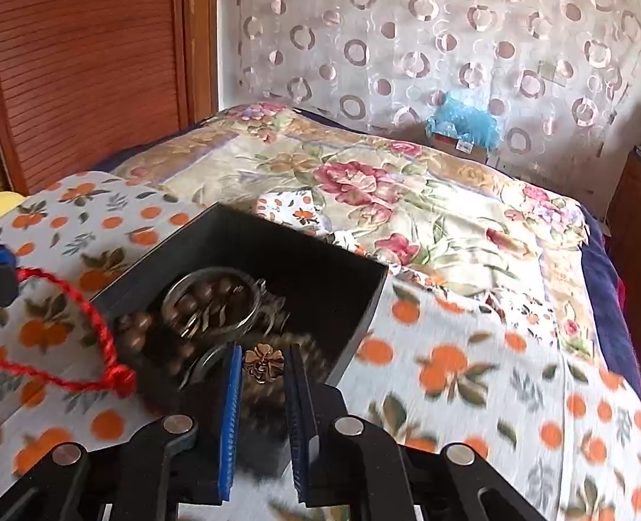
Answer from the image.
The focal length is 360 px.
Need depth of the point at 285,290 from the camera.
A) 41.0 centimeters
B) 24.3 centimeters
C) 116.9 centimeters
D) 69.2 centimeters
B
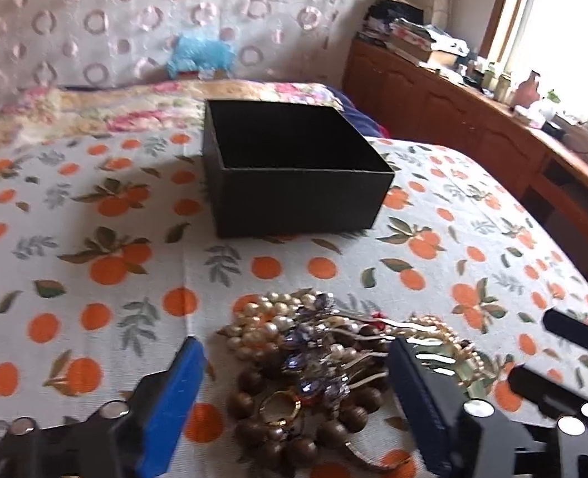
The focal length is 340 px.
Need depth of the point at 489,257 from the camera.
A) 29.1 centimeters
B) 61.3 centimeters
A
